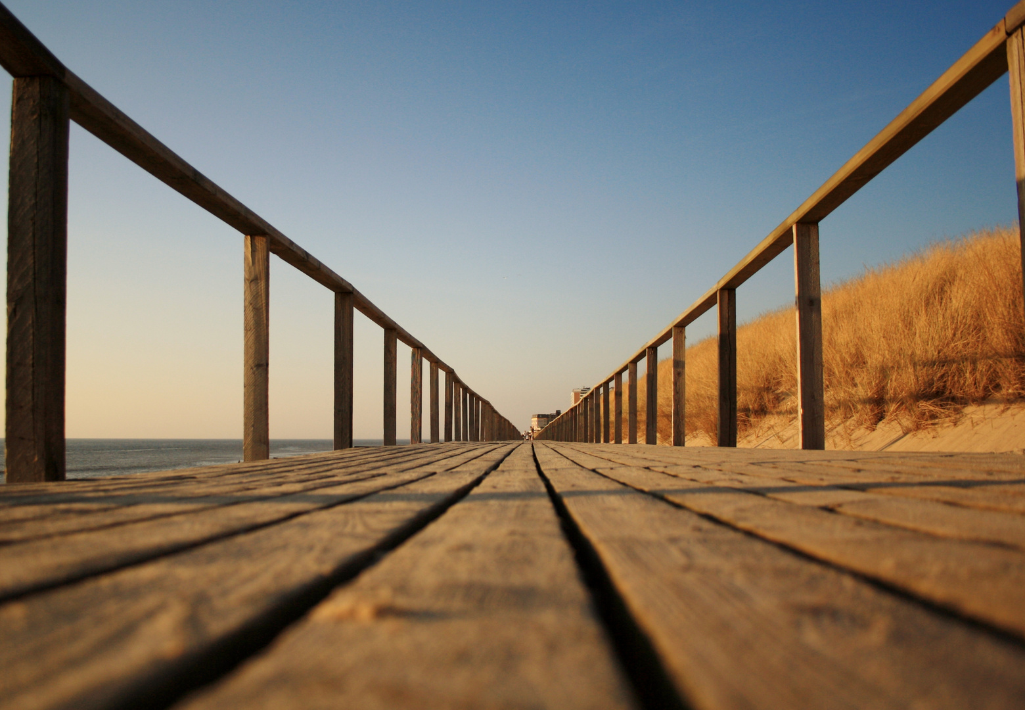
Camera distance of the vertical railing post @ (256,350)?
2.847 metres
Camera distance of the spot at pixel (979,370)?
3.913 metres
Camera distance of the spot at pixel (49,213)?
1.869 metres
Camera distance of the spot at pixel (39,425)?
1.839 metres
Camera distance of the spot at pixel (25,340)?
1.830 metres
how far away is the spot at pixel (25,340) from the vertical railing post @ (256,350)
1.047 metres
